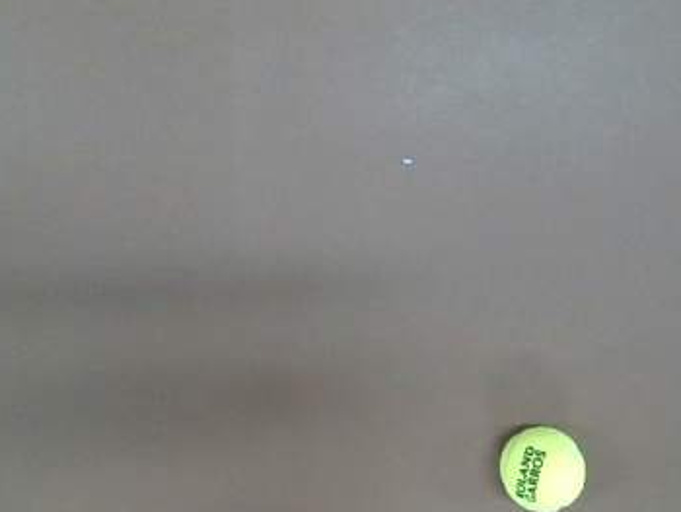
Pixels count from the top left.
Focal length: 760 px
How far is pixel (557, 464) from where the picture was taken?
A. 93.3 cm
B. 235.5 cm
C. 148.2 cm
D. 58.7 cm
D. 58.7 cm
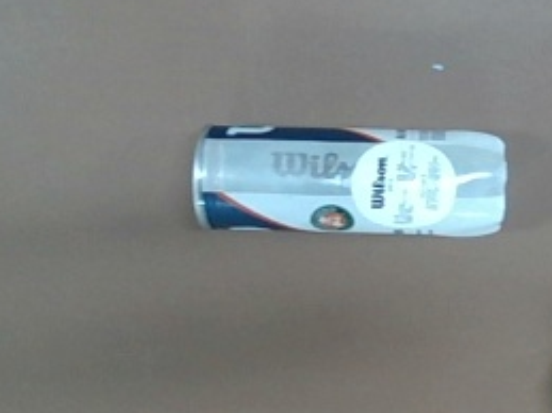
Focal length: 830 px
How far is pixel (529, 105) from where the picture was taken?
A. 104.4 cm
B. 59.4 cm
B. 59.4 cm
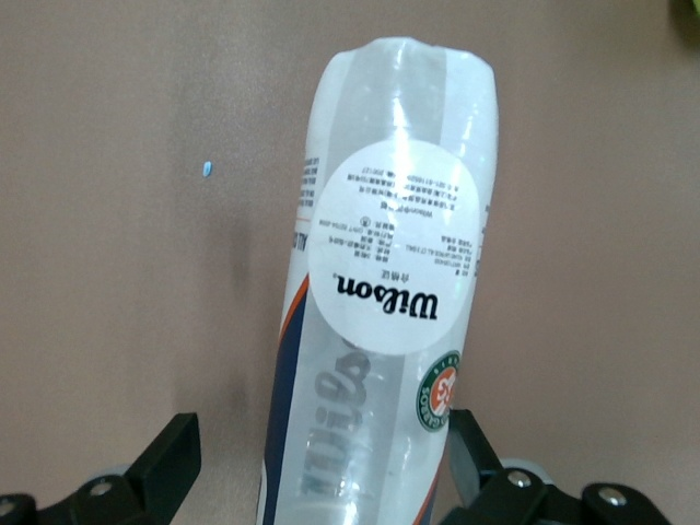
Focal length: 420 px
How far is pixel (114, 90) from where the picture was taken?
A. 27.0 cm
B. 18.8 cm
B. 18.8 cm
